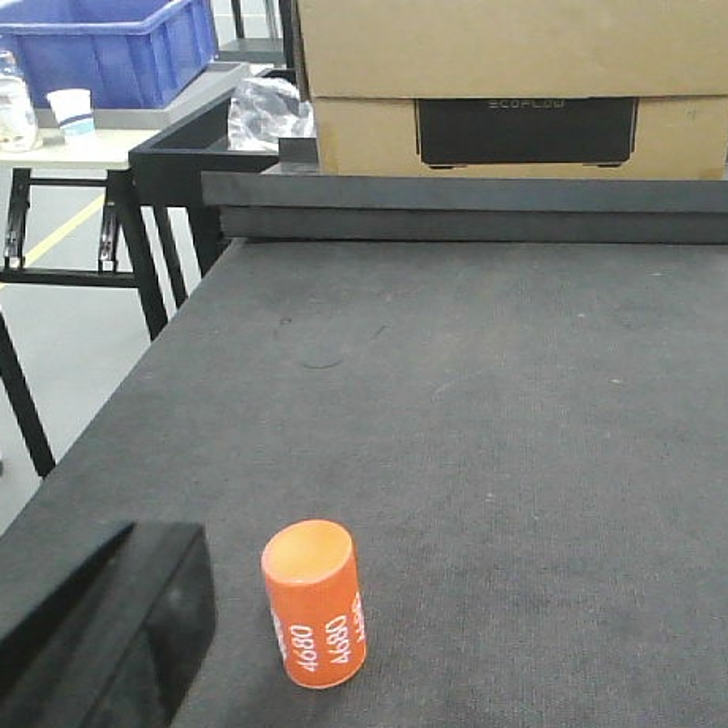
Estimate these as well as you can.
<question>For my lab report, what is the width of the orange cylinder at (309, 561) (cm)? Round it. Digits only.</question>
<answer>4</answer>
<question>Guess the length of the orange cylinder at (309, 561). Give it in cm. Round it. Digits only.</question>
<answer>9</answer>
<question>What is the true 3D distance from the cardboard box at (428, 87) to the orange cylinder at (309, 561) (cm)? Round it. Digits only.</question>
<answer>59</answer>
